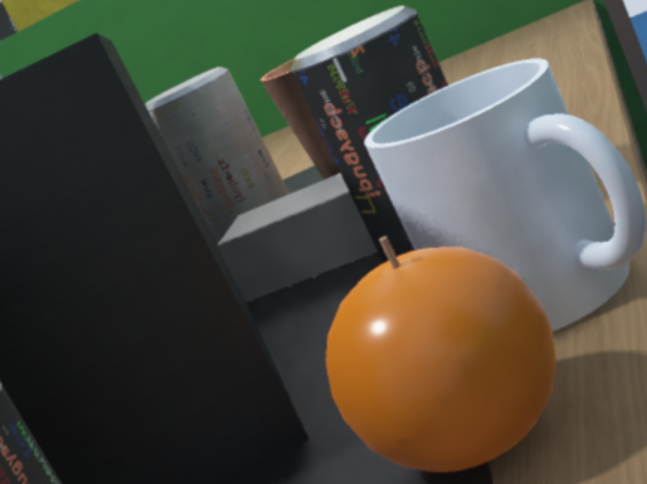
> The point at (359, 454) from the box at (295, 239), distance? Reply in plain English.
Straight-line distance, the point at (359, 454) to the box at (295, 239): 0.217 metres.
> The box at (295, 239) — depth? Answer in a sentence.
The box at (295, 239) has a depth from the camera of 0.539 metres.
> I want the depth gap: how far behind the point at (120, 251) is the can at (217, 148)? Answer in a sentence.
How much farther the can at (217, 148) is than the point at (120, 251) from the camera: 0.300 metres.
